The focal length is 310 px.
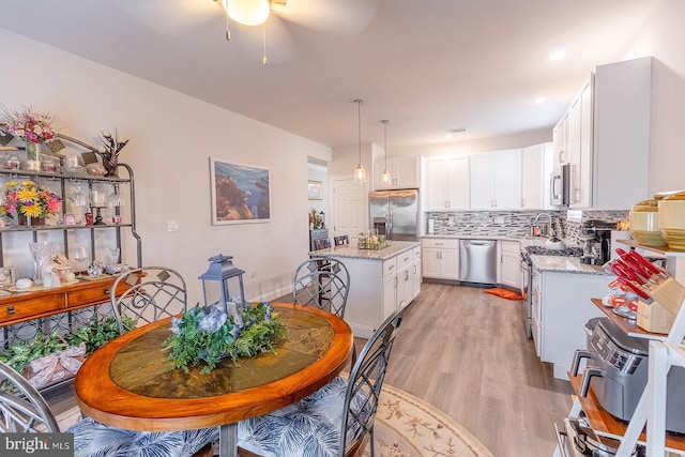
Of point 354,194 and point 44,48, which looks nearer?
point 44,48

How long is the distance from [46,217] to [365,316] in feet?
9.21

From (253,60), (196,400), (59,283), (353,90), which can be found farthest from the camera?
(353,90)

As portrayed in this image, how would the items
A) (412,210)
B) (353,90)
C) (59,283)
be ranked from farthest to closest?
(412,210) > (353,90) > (59,283)

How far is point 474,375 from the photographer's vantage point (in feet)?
8.14

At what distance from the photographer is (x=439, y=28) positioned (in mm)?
2215

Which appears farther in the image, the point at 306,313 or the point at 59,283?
the point at 59,283

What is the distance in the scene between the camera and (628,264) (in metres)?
1.29

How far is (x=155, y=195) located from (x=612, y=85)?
3.96 metres

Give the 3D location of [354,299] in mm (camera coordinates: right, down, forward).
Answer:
(134, 768, 3328)

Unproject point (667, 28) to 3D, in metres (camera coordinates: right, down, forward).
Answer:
(1.96, -1.20, 1.84)

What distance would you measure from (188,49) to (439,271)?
15.7ft

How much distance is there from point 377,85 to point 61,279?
320 centimetres

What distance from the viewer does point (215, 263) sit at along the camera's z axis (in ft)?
4.25

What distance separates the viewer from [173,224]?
330 centimetres

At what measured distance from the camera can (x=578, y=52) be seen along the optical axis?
2.60 metres

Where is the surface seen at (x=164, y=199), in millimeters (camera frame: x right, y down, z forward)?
(-1873, -304, 3219)

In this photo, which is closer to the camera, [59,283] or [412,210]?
[59,283]

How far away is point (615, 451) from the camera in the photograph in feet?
3.83

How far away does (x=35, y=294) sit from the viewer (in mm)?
2012

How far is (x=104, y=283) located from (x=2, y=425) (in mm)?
1640

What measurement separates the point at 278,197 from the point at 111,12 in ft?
10.0

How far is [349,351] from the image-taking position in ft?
4.38
